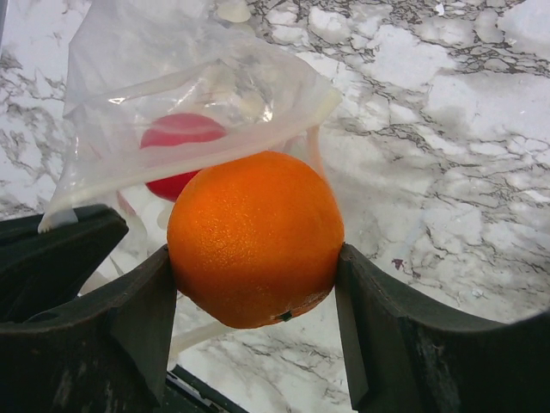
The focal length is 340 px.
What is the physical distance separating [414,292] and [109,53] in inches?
15.22

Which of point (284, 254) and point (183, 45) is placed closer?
point (284, 254)

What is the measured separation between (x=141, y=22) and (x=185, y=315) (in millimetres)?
303

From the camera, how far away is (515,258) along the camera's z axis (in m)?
0.249

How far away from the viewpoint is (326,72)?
0.920 ft

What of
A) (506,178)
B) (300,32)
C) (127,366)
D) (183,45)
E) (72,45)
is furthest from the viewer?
(72,45)

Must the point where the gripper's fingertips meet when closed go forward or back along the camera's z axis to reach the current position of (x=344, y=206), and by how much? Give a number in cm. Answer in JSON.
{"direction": "forward", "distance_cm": 13.8}

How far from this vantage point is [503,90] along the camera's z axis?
240 millimetres

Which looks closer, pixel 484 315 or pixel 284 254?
pixel 284 254

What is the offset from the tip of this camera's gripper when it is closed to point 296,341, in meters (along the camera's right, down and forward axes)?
(0.024, 0.104, 0.166)

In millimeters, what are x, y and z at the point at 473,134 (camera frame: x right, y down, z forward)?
(147, -55, 249)

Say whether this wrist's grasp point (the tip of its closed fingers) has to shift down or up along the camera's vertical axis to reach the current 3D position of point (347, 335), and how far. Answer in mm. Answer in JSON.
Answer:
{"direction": "down", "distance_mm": 26}

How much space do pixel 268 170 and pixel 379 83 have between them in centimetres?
18.7

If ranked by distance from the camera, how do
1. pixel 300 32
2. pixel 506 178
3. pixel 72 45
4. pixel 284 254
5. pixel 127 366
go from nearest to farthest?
pixel 127 366 < pixel 284 254 < pixel 506 178 < pixel 300 32 < pixel 72 45

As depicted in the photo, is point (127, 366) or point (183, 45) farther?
point (183, 45)

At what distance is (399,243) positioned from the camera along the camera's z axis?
10.84 inches

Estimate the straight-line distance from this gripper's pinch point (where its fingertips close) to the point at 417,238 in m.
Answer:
0.169

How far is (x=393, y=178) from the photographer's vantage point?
0.272 meters

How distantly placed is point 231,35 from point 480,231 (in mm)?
268

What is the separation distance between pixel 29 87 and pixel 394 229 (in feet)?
1.447

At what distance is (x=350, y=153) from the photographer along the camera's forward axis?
0.922ft

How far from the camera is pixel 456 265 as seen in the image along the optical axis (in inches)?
10.34

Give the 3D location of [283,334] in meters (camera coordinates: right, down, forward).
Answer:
(0.005, 0.119, 0.319)

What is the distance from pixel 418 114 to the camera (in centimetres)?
26.1

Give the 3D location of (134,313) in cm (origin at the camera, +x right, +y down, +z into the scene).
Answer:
(-3.7, 2.7, 8.7)

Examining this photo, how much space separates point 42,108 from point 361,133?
371mm

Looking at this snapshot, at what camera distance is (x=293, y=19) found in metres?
0.285
